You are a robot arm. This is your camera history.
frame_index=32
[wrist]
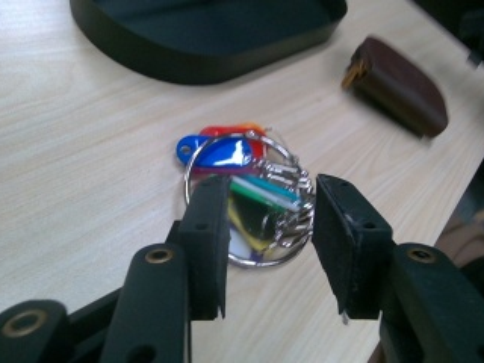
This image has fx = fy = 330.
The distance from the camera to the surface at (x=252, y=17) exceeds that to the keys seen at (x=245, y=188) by 0.14 metres.
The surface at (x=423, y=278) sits 0.06 metres from the camera.
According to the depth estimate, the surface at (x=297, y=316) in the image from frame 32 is 0.18 metres from the camera.
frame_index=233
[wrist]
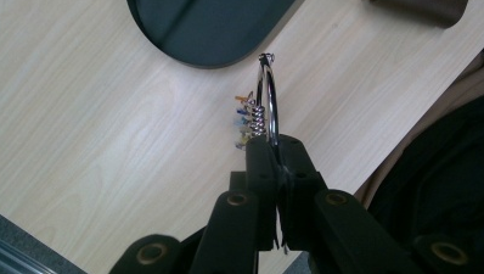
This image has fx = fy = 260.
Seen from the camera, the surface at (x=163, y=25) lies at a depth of 0.28 metres.
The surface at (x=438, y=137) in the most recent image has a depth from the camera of 0.36 metres.
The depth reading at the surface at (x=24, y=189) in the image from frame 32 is 0.16 metres.
